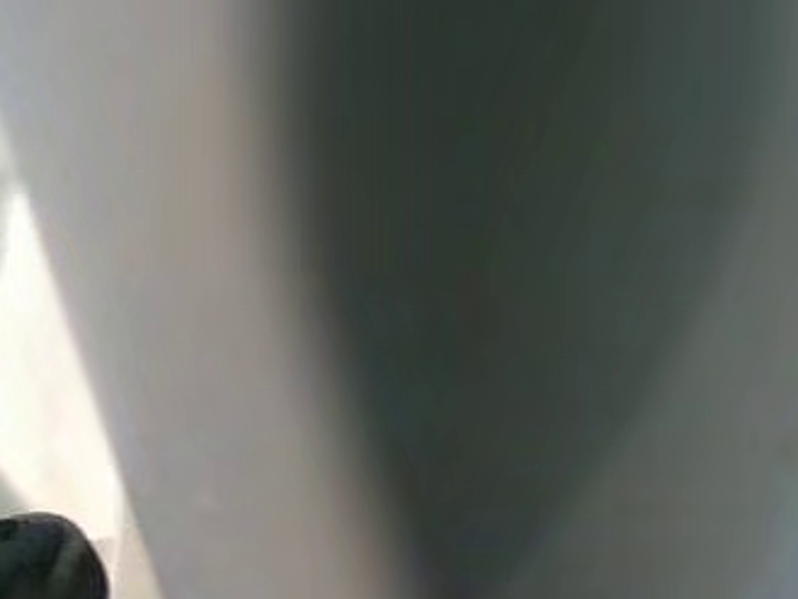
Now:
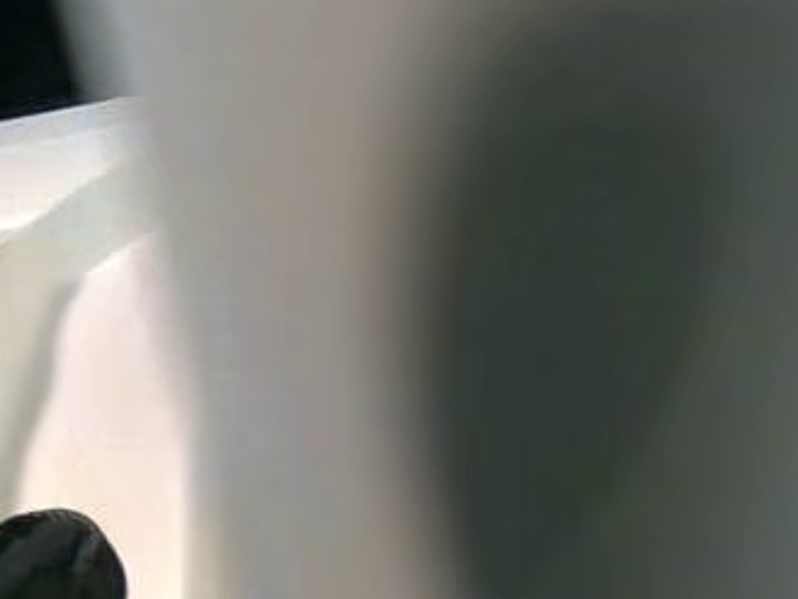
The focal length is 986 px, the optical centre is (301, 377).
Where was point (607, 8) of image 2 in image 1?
out of view
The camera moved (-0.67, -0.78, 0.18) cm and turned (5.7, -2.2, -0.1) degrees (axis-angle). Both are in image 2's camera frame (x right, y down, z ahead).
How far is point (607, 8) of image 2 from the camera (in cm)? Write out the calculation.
In image 1: out of view, so can't triangulate
Depth by eye: about 7.8 cm
